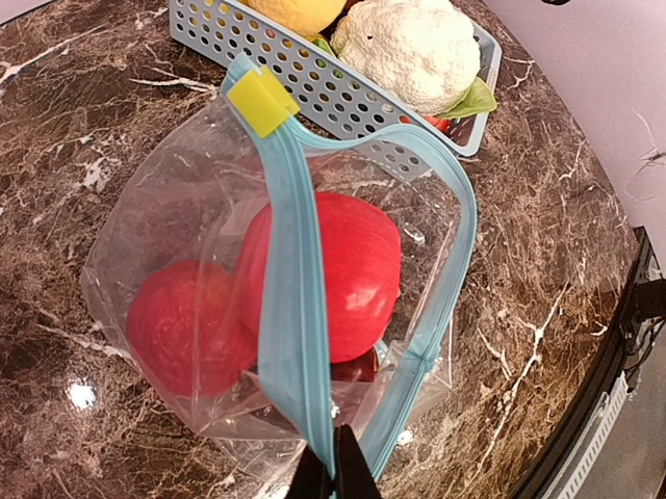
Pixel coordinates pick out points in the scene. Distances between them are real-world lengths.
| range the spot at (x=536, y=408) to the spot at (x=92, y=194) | 46 cm |
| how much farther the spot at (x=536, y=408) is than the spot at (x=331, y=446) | 24 cm |
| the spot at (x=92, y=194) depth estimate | 22 cm |
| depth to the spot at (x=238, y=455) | 21 cm |
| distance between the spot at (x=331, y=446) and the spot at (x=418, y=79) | 22 cm |
